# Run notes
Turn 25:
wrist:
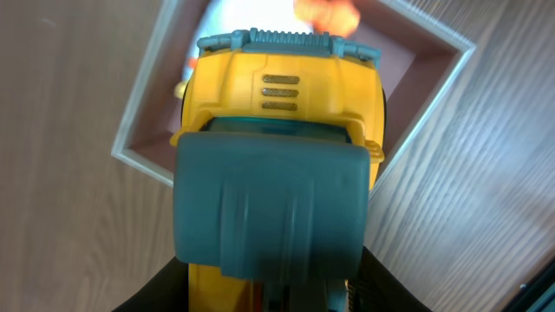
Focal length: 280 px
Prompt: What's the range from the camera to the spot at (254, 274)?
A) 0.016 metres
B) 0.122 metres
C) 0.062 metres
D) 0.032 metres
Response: C

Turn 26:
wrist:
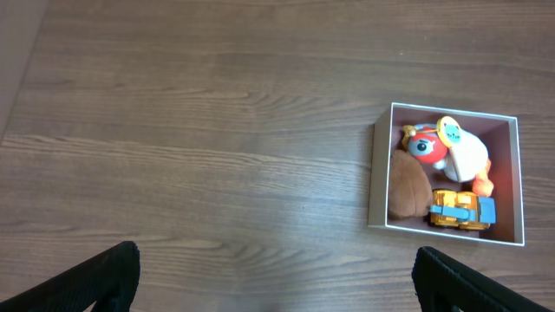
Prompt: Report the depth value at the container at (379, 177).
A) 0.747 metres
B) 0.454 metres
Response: B

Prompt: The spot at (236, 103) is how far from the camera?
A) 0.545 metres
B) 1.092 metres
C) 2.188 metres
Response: A

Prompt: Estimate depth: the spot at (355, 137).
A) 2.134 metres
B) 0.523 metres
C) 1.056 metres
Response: B

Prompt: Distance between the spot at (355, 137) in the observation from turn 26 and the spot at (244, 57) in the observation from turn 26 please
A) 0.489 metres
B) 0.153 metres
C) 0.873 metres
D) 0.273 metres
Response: D

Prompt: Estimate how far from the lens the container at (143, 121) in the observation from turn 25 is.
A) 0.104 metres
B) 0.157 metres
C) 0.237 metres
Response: C

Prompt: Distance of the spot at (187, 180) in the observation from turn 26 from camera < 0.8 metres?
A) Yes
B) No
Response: A

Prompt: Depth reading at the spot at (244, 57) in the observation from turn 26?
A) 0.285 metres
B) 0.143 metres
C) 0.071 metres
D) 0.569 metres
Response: D

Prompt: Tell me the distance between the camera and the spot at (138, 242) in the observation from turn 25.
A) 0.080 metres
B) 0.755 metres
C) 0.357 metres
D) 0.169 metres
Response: C

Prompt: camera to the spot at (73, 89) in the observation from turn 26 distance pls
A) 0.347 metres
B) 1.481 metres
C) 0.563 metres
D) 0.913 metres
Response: C

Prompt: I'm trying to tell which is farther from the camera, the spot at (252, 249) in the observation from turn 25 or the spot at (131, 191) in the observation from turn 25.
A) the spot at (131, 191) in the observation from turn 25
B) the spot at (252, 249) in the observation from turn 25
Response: A

